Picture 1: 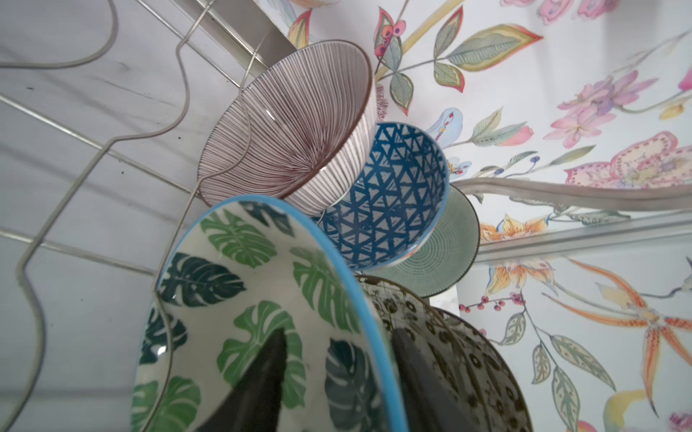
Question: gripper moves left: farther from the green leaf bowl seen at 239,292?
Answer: nope

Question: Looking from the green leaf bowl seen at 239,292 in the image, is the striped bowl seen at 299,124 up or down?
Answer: up

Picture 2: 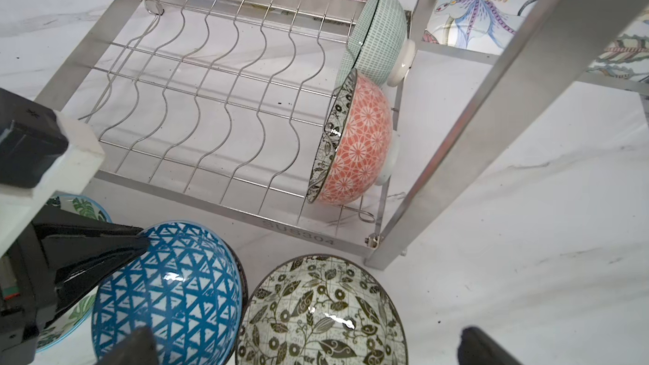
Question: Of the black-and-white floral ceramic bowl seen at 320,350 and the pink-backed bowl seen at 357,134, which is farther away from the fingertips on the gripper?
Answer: black-and-white floral ceramic bowl

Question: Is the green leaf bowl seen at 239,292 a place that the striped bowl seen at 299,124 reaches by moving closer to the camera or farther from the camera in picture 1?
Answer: closer

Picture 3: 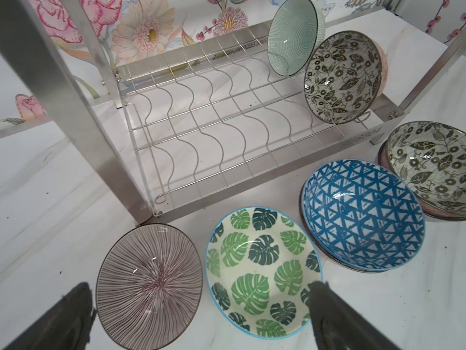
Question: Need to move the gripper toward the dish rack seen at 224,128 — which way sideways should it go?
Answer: right

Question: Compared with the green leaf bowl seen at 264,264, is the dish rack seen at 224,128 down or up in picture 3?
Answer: up

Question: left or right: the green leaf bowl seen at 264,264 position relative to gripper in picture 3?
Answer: right

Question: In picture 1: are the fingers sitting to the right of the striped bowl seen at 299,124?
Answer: yep

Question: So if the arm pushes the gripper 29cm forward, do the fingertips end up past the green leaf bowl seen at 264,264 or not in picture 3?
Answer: yep

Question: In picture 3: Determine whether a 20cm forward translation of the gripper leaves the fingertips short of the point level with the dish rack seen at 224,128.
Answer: yep

